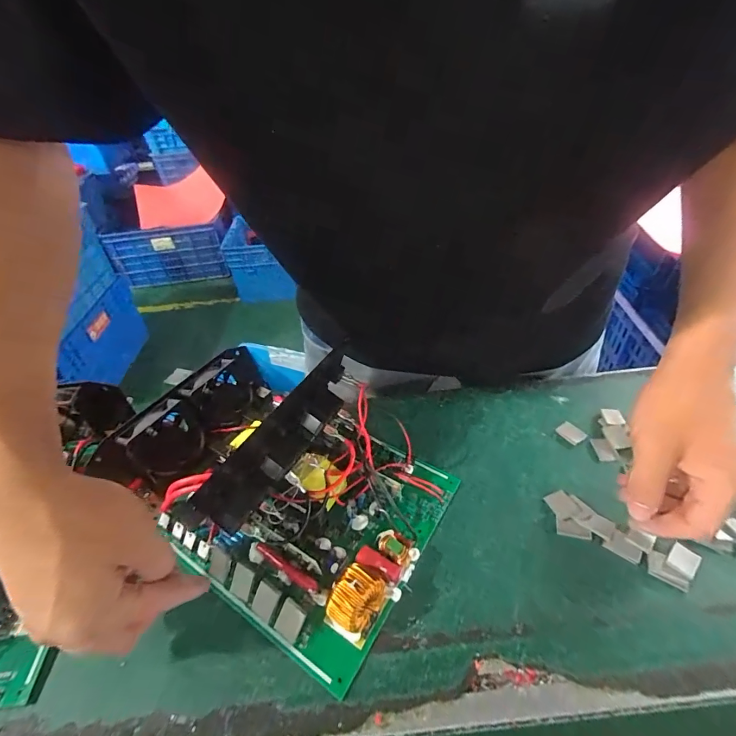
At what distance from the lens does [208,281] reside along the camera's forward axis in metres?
2.292

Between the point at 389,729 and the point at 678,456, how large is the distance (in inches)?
10.04

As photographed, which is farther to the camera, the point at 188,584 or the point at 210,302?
the point at 210,302

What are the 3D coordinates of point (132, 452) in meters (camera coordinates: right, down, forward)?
(-0.213, 0.077, 0.362)

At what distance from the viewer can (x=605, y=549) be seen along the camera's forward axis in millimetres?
309

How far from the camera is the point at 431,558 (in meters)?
0.317

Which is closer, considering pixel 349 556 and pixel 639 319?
pixel 349 556

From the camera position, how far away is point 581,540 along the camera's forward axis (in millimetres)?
318

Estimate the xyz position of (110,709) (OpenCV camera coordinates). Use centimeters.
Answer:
(-16.7, 22.2, 26.0)

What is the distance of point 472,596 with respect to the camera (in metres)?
0.293

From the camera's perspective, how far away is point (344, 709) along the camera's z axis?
249 millimetres

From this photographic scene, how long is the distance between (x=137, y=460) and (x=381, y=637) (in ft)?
0.845

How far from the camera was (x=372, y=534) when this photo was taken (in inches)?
13.10

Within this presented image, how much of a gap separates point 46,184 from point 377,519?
33.8cm

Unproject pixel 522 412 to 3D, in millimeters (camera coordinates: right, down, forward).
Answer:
(164, 47, 422)

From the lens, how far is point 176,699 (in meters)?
0.261

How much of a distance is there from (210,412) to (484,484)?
281 mm

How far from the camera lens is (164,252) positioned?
6.928 ft

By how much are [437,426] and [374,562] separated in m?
0.166

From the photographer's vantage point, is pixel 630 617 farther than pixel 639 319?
No

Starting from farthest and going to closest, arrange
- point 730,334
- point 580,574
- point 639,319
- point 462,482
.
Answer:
point 639,319 → point 462,482 → point 580,574 → point 730,334

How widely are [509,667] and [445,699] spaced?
0.046 m

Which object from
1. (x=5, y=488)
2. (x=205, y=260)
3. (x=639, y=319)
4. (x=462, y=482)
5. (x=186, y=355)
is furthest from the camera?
(x=205, y=260)
